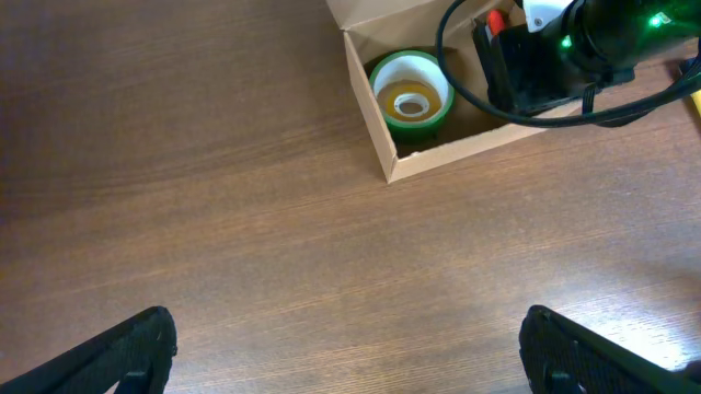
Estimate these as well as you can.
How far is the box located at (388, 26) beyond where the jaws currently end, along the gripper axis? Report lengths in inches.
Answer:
Roughly 13.6 inches ahead of the tips.
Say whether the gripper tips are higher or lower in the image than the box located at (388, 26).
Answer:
In the image, the gripper tips appear lower than the box located at (388, 26).
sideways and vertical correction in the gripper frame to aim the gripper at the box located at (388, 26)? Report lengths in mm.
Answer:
The gripper should go 38 millimetres right and 70 millimetres up.
